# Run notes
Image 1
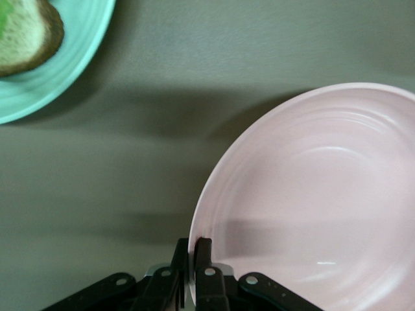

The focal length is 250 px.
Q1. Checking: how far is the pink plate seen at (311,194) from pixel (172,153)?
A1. 10.2 centimeters.

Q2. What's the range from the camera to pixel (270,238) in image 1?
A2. 18.4 centimeters.

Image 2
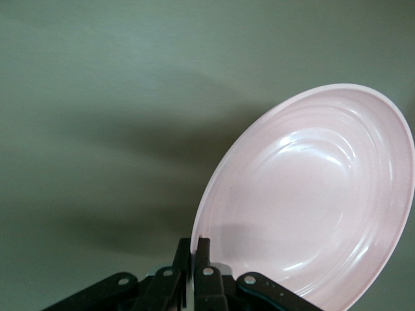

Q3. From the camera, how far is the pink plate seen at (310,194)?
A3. 20.9 centimeters.

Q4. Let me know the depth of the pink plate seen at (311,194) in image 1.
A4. 17.6 centimeters.

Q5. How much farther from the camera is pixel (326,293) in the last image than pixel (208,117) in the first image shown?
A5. 6.1 centimeters.

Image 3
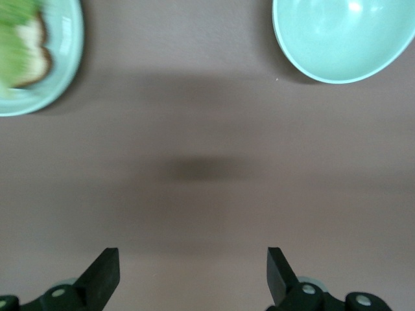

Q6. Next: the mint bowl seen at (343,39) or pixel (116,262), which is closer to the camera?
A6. Pixel (116,262).

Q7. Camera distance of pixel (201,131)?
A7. 30.0 centimeters.

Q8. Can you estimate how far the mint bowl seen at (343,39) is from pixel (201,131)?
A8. 17.7 centimeters.

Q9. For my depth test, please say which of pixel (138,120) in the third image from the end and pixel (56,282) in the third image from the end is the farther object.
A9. Pixel (56,282) in the third image from the end.

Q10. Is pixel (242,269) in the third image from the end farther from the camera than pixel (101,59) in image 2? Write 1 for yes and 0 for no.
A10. 0

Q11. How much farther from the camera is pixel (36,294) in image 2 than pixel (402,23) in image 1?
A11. 11.0 centimeters.

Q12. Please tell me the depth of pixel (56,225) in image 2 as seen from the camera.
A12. 24.7 centimeters.

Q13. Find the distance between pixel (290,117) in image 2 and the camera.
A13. 18.0 centimeters.

